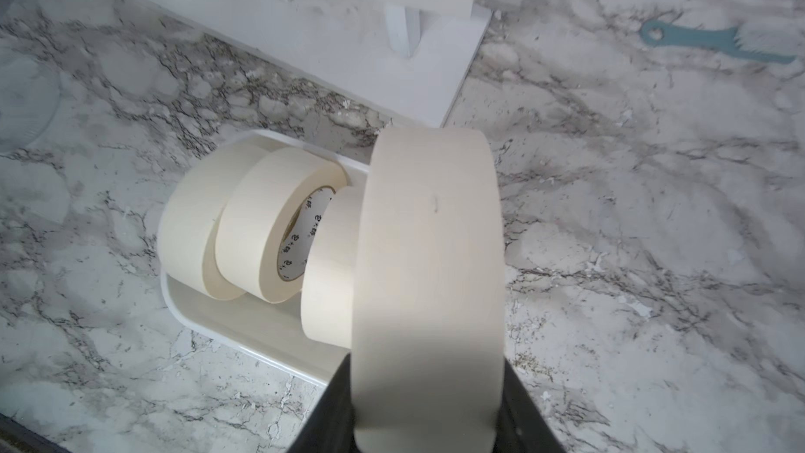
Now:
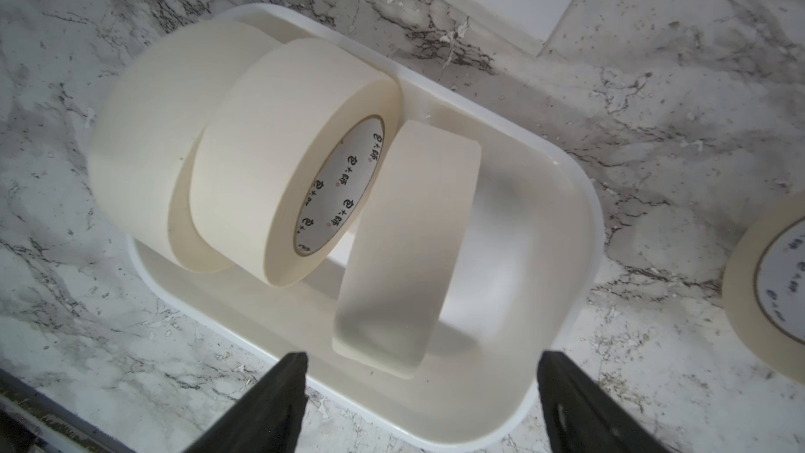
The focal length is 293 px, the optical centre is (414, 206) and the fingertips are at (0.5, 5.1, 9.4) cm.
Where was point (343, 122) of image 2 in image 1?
[304, 191]
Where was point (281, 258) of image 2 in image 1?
[270, 281]
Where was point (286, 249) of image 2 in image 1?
[273, 275]
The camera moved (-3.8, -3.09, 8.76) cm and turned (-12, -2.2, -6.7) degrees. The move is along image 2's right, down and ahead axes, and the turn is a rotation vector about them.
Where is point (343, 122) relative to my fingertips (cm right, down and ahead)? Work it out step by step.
Match in image 1: (304, 191)
Lens distortion: small
Corrected for the turn = (304, 191) rotated by (12, 2.2, 6.7) degrees = (319, 116)
Parallax in x = 319 - 343 = -24 px
Pixels from centre = 319 - 414 = -95 px
Depth = (focal length * move right - pixels from centre * move ahead) / parallax = (293 * (-3.8) - (-95) * 8.76) / (-24) = (-1113.4 - (-832.2)) / (-24) = -281.2 / (-24) = 11.7 cm
Right of the camera: about -2.8 cm
Down from the camera: about -3.1 cm
From the fingertips = (right, down, depth) - fingertips = (-2.8, -3.1, 11.7) - (0.5, 5.1, 9.4) = (-3.3, -8.2, 2.3) cm
If I closed now, would that point be between the fingertips? no
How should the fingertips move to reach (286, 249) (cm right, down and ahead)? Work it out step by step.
Match in image 1: (273, 275)
Lens distortion: small, but non-square pixels can throw off triangulation
Depth: about 12.6 cm
Right of the camera = (x - centre x) * depth / focal length = (286 - 414) * 12.6 / 293 = -5.5 cm
Down from the camera = (y - centre y) * depth / focal length = (249 - 206) * 12.6 / 293 = 1.8 cm
From the fingertips = (right, down, depth) - fingertips = (-5.5, 1.8, 12.6) - (0.5, 5.1, 9.4) = (-6.0, -3.3, 3.2) cm
If I closed now, would that point be between the fingertips? no
